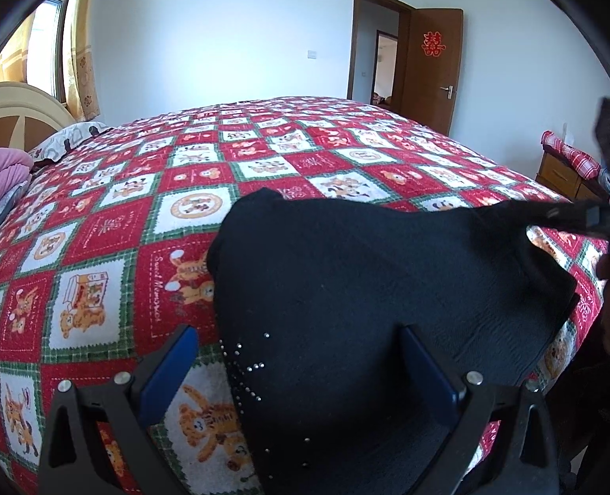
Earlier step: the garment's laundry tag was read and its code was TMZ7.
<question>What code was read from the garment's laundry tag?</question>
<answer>TMZ7</answer>
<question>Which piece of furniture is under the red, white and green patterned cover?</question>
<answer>bed</answer>
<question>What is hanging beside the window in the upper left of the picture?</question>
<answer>a curtain</answer>
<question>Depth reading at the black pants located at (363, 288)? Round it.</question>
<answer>11 cm</answer>
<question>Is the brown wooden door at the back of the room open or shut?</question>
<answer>open</answer>
